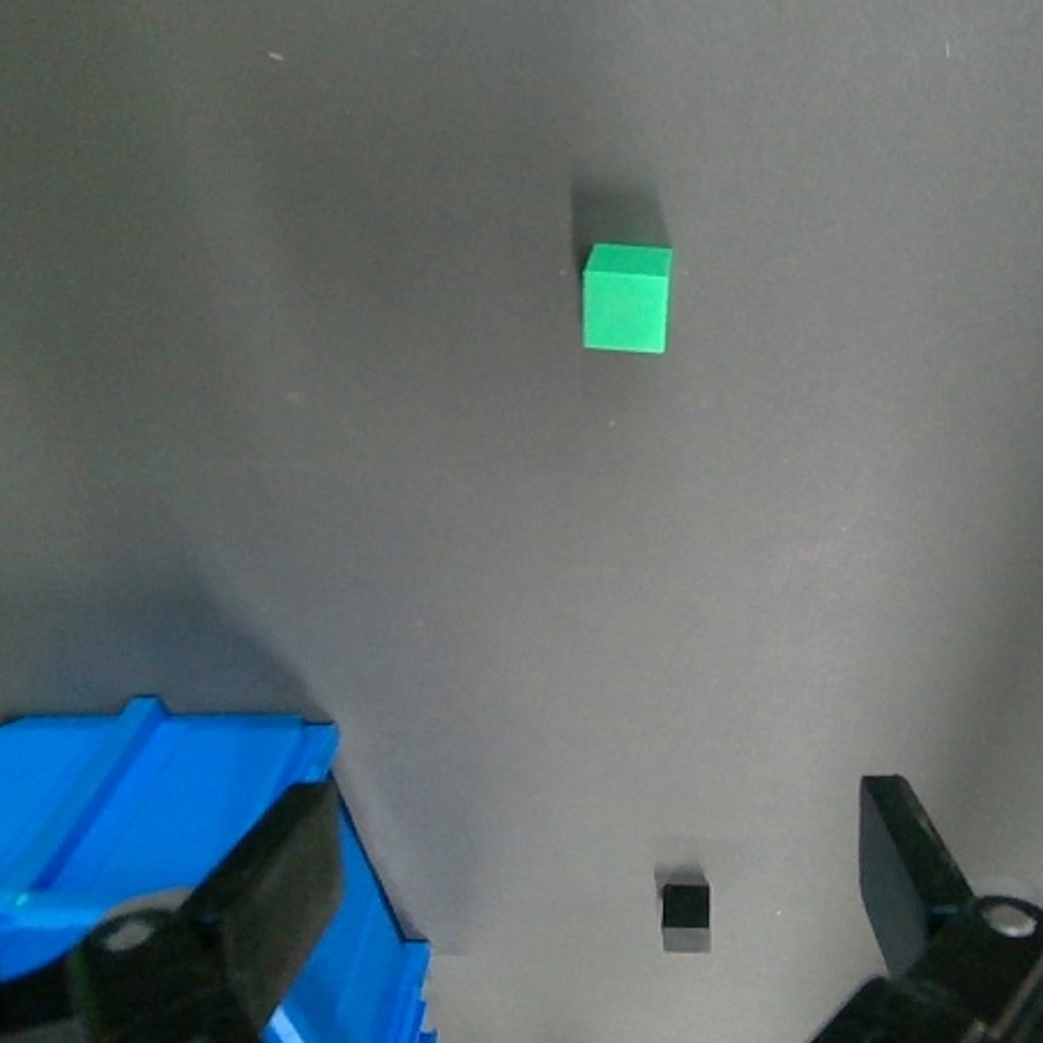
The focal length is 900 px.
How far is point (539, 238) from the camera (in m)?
0.397
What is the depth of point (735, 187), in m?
0.379
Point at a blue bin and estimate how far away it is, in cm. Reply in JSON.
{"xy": [65, 818], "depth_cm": 50.6}
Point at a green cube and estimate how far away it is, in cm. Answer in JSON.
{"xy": [629, 277], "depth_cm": 37.1}
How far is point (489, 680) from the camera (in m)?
0.559
